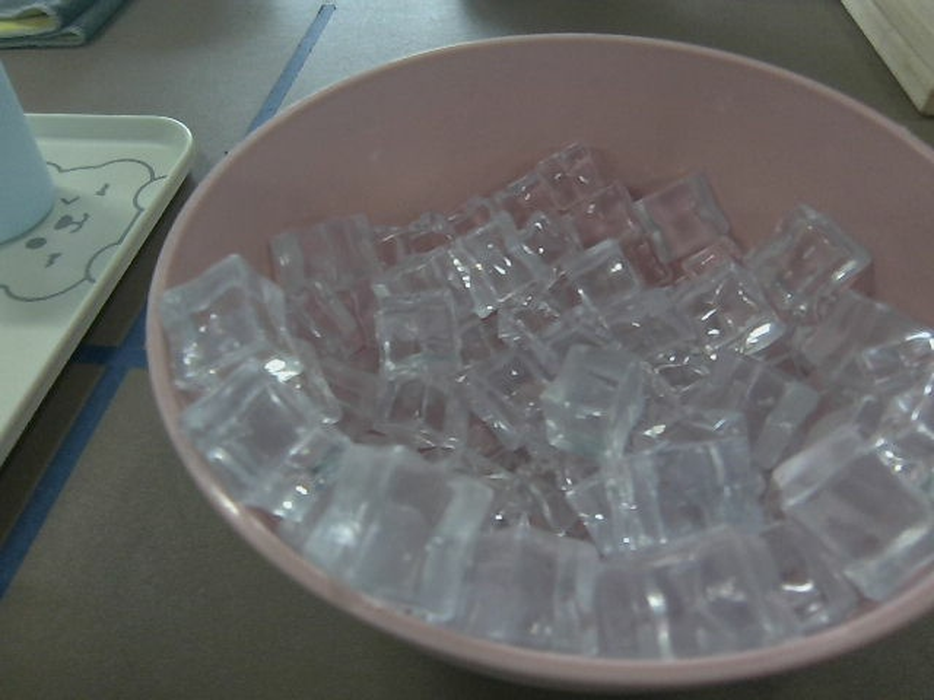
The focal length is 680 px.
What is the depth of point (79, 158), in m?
0.364
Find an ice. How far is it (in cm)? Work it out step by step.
Position in the image: (870, 518)
Edges: (824, 544), (895, 475)
Apparent size = √((895 − 824)² + (544 − 475)²) = 99 px
Real size ≈ 1.9 cm
Depth = focal length × real size / apparent size = 680 × 1.9 / 99 = 13.1 cm
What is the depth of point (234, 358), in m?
0.142
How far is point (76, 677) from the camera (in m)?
0.196
